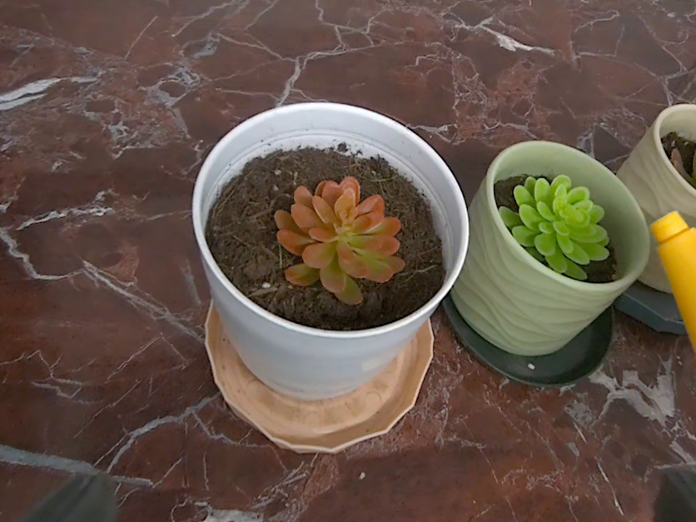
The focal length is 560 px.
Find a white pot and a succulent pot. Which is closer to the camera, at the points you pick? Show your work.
White pot: pixel (313, 362), depth ≈ 24.1 cm
Succulent pot: pixel (519, 303), depth ≈ 32.6 cm
Compare the depths: 24.1 < 32.6
Closer to the camera: white pot
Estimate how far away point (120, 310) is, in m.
0.33
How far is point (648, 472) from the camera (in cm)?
34.8
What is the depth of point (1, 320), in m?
0.32
